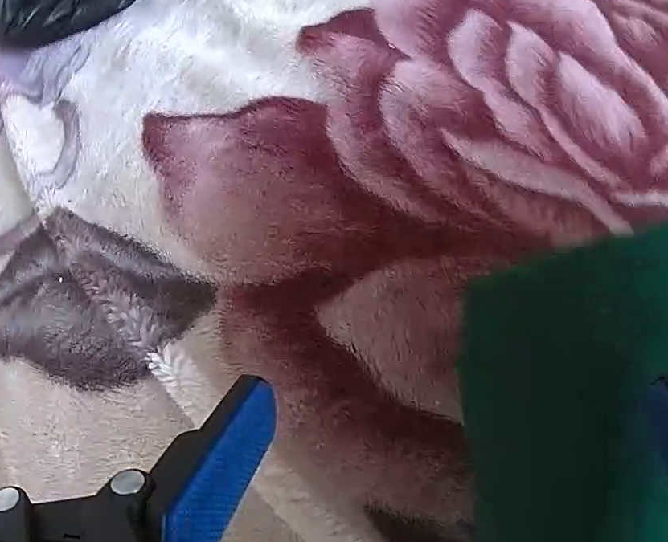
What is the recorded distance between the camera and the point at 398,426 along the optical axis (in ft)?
0.717

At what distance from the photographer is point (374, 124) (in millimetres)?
265

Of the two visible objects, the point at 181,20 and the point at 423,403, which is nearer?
the point at 423,403

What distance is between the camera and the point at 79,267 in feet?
0.912

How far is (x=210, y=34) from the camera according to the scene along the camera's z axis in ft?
1.043

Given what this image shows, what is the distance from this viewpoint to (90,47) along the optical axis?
349mm

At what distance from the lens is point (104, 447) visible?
24.1 centimetres

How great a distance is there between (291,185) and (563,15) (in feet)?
0.696

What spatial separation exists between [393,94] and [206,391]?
190 millimetres

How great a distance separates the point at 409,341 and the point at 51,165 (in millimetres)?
277

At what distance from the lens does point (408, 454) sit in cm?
21.4

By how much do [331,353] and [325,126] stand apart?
12.5cm

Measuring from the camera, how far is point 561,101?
0.832 feet

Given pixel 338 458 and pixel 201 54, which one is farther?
pixel 201 54

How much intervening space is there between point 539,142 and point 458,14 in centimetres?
11.0

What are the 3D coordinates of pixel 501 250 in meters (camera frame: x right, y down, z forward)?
(0.082, -0.010, 0.234)

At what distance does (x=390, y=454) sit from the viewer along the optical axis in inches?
8.50

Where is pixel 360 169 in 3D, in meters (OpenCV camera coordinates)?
(0.013, -0.053, 0.258)

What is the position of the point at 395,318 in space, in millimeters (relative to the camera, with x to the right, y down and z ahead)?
(29, 22, 232)

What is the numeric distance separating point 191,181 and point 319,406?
145 millimetres
